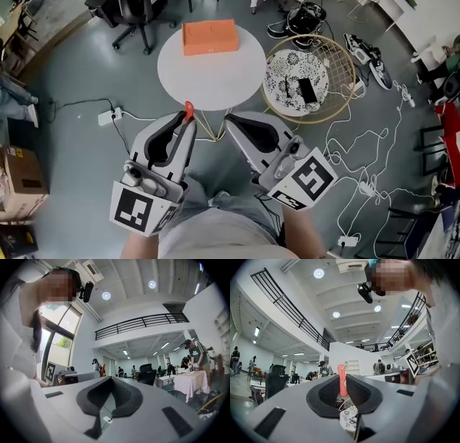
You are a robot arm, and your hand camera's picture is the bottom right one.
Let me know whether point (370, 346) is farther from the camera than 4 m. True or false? true
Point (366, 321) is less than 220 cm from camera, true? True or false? false
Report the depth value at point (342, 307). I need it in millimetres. 3804 mm
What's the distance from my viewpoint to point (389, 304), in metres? 3.024 m
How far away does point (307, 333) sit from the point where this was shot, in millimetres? 2668 mm
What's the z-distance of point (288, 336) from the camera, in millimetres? 2027 mm
